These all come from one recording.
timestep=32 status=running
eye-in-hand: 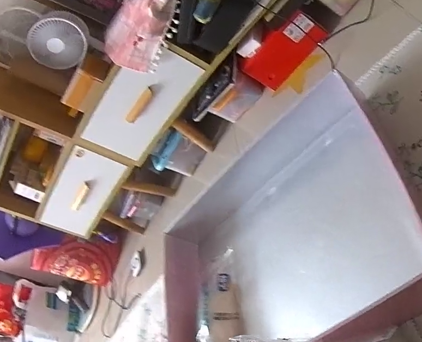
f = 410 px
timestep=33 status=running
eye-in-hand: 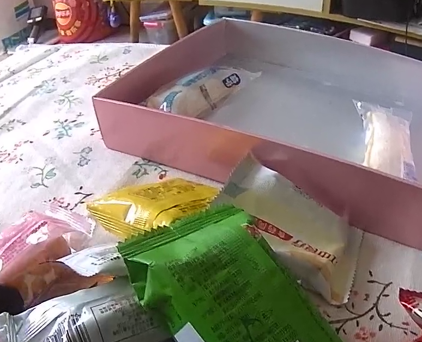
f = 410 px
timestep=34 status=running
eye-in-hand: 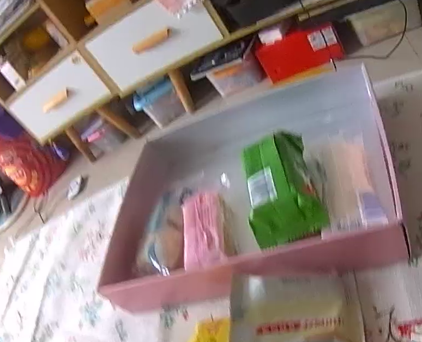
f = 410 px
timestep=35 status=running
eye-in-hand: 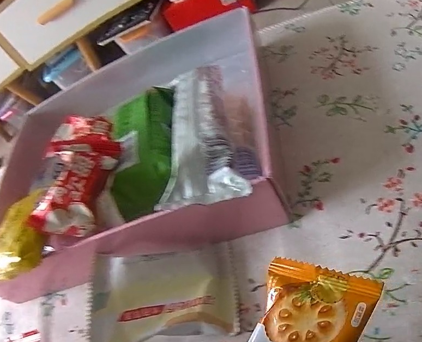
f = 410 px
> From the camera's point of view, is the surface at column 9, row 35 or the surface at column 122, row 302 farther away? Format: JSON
{"estimate": "surface at column 9, row 35"}
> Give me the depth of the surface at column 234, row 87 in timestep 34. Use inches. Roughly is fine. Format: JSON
{"estimate_in": 48}
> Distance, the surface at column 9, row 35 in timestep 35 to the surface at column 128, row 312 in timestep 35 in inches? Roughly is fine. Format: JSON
{"estimate_in": 42}
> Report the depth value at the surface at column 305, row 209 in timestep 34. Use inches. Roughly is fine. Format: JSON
{"estimate_in": 11}
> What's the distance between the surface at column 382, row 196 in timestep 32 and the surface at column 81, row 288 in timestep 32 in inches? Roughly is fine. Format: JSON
{"estimate_in": 68}
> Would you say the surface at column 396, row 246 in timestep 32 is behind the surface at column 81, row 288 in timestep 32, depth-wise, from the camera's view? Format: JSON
{"estimate": false}
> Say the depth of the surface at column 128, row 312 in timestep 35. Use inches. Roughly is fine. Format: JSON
{"estimate_in": 9}
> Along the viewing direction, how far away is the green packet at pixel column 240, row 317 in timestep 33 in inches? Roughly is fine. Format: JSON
{"estimate_in": 5}
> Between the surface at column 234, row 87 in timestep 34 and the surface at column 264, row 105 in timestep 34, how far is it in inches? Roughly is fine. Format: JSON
{"estimate_in": 33}
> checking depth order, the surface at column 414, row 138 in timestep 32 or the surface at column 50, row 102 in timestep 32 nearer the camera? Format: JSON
{"estimate": "surface at column 414, row 138 in timestep 32"}
